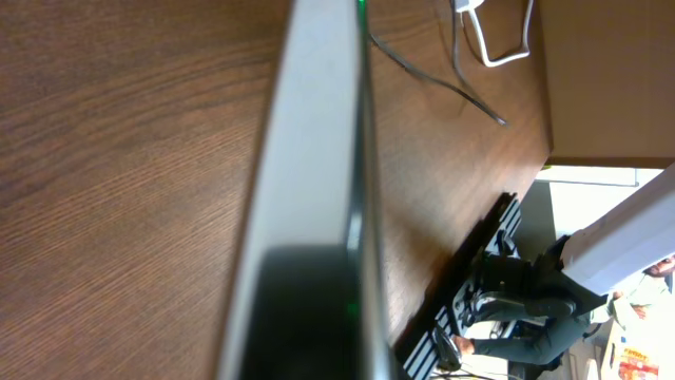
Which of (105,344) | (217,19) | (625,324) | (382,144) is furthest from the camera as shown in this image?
(625,324)

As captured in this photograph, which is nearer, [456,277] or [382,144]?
[382,144]

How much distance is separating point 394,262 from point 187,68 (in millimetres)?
291

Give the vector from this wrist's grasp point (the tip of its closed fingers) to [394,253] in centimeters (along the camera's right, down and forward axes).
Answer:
(6.7, 4.0, 30.4)

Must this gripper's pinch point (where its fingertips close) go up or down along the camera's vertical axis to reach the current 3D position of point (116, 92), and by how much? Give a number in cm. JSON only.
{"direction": "up", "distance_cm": 9.2}

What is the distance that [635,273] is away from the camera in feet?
1.201

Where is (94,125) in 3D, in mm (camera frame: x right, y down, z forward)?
(-139, -37, 193)

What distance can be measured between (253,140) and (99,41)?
111 millimetres

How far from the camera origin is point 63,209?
0.605 feet

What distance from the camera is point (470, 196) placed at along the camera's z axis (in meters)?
0.535

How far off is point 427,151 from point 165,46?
321mm

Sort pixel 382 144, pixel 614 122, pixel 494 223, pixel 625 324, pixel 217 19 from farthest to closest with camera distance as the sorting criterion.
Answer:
pixel 625 324 > pixel 614 122 > pixel 494 223 > pixel 382 144 > pixel 217 19

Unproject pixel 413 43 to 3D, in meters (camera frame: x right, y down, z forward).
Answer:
(0.092, -0.178, 0.412)

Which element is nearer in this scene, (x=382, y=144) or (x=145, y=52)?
(x=145, y=52)

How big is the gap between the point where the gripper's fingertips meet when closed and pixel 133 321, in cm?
17.6

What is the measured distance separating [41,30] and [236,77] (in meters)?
0.110

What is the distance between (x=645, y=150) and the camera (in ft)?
2.449

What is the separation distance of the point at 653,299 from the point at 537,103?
215.0 centimetres

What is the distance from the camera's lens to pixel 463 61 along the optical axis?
0.504 m

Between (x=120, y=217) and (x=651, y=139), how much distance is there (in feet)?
3.190

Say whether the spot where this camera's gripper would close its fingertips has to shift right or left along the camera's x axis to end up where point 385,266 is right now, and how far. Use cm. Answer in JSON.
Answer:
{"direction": "right", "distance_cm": 5.4}

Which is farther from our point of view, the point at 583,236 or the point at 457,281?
the point at 457,281

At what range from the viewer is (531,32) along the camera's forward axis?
0.712 m

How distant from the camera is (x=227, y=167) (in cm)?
25.0

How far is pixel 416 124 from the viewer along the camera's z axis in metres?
0.420

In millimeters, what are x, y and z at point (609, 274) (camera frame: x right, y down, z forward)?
(304, 94, 380)

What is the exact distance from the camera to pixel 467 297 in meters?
0.476
